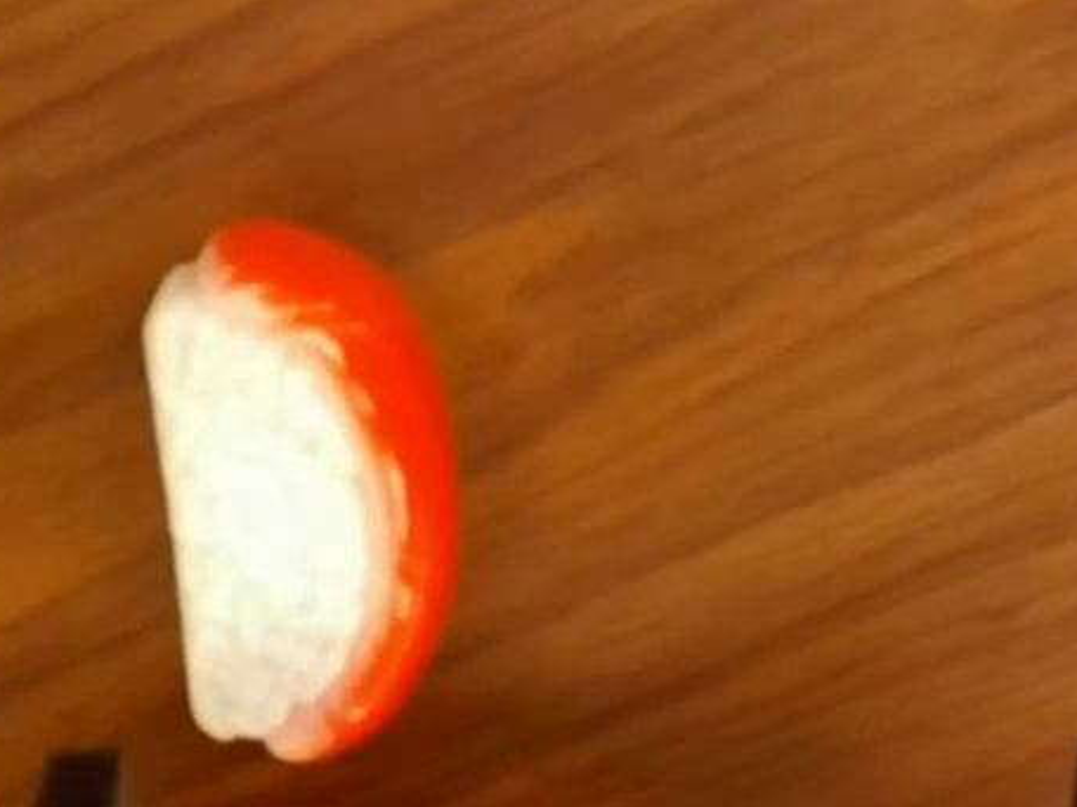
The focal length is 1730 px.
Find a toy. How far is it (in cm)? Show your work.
Location: (310, 496)
Edges: (274, 219), (344, 750)
Size in the image = √((344 - 274)² + (750 - 219)²) = 536 px
Physical size ≈ 5.7 cm
Distance from the camera = focal length × physical size / size in the image = 1730 × 5.7 / 536 = 18.4 cm
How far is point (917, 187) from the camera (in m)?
0.199
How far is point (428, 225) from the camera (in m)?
0.200
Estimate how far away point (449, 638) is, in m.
0.218
